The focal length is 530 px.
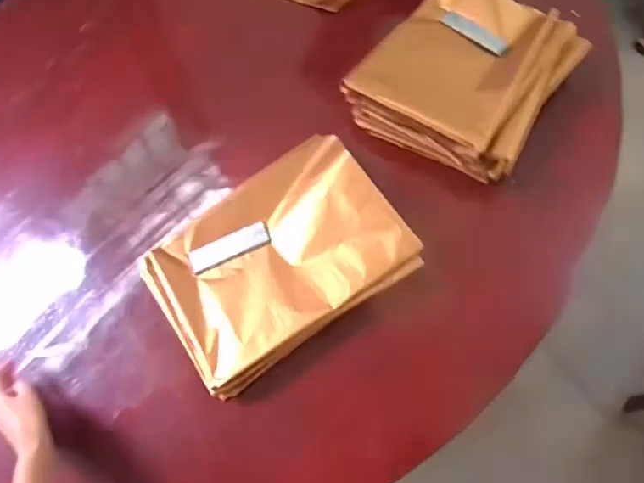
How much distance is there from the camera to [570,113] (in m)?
0.59

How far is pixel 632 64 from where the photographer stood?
57.59 inches

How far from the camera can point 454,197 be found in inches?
23.68

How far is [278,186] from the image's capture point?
58.5 cm

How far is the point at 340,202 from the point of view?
55.5cm

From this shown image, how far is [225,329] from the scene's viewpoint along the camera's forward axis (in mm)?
520

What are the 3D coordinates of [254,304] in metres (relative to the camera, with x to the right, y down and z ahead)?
(-0.070, 0.062, 0.527)

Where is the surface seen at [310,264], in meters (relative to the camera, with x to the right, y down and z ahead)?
(-0.012, 0.024, 0.545)

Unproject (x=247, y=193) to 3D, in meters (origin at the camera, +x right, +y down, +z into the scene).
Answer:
(-0.085, -0.052, 0.582)

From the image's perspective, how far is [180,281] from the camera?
0.55 m

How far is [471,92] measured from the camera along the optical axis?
565 mm

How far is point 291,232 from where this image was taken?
561 mm
